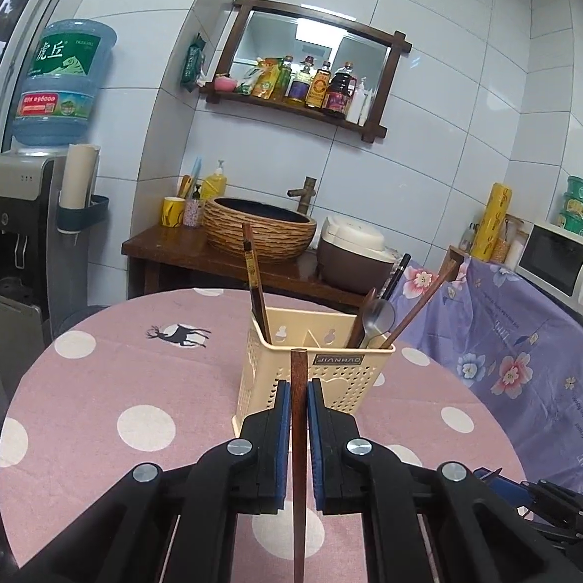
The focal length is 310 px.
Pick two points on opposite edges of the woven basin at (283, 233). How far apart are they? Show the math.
True size: about 34.7 cm
Edges: (203, 219), (311, 241)
Size in pixels = sqrt((311 - 203)^2 + (241 - 219)^2) = 110 px
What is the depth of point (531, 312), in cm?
79.6
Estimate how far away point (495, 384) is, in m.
0.821
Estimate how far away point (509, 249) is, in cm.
107.0
